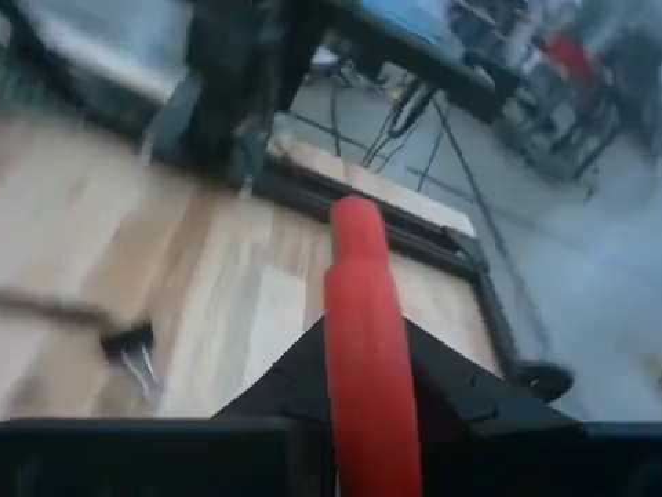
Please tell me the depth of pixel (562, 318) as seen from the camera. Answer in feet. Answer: It's about 8.3 ft away.
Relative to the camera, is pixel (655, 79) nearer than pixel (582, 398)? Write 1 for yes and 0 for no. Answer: 0
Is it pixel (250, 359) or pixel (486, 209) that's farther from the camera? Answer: My answer is pixel (486, 209).
